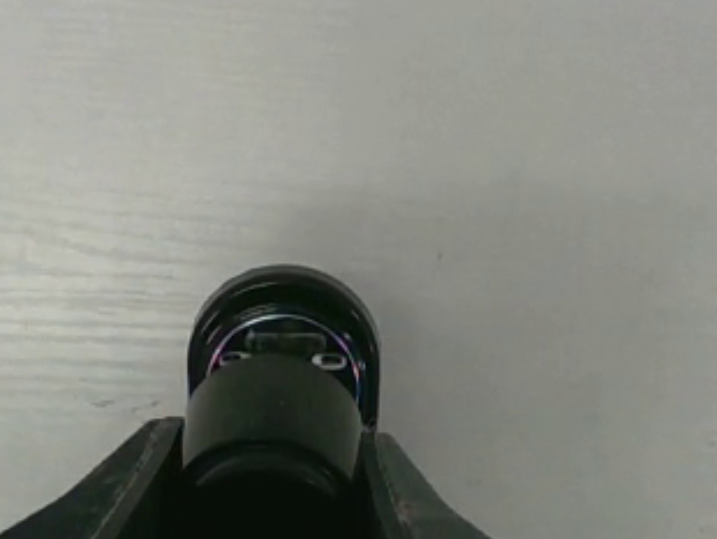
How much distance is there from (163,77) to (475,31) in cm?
7.4

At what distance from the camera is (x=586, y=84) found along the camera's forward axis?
0.222 m

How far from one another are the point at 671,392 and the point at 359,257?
8.1 centimetres

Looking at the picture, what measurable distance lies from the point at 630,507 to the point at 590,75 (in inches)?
4.06

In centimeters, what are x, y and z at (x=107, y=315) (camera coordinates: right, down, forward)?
(-5.9, 1.1, 21.1)

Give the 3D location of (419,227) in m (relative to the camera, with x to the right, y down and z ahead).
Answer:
(0.014, -0.009, 0.217)

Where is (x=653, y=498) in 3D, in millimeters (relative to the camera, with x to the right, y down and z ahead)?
(71, 55, 218)

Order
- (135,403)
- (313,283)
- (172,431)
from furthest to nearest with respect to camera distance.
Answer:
1. (135,403)
2. (313,283)
3. (172,431)

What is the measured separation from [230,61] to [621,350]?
11.5cm

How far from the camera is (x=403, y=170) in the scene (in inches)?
8.56

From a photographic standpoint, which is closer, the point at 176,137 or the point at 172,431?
the point at 172,431

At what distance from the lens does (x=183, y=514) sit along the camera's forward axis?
0.100 meters

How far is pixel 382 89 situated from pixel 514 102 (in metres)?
0.031

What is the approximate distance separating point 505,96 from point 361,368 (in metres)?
0.091

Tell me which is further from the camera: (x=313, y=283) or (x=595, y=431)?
(x=595, y=431)

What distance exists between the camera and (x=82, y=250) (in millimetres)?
211

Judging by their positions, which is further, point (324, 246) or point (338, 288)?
point (324, 246)

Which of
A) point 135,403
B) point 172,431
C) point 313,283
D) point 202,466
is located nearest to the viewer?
point 202,466

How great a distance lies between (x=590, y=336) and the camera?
21.9 centimetres

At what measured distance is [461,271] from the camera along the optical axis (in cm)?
21.7

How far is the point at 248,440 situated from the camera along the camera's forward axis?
11.7 cm

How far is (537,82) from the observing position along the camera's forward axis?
0.221 metres

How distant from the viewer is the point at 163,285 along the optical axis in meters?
0.212
